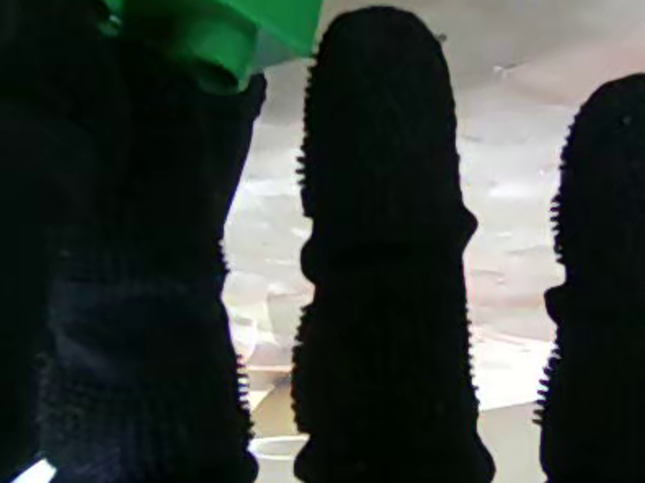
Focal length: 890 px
Prompt: When you look at this picture and think about how far things are from the camera, which would you say is nearer, the spot at pixel (498, 85) or the spot at pixel (495, 260)?
Response: The spot at pixel (498, 85).

Prompt: Out of the spot at pixel (296, 121) and the spot at pixel (111, 322), which one is the farther away?
Response: The spot at pixel (296, 121).

Prompt: Find the distance between the spot at pixel (459, 85) and the spot at pixel (498, 85).
Response: 0.008 m.

Prompt: what depth is the spot at pixel (260, 149) at
Response: 0.237 m.

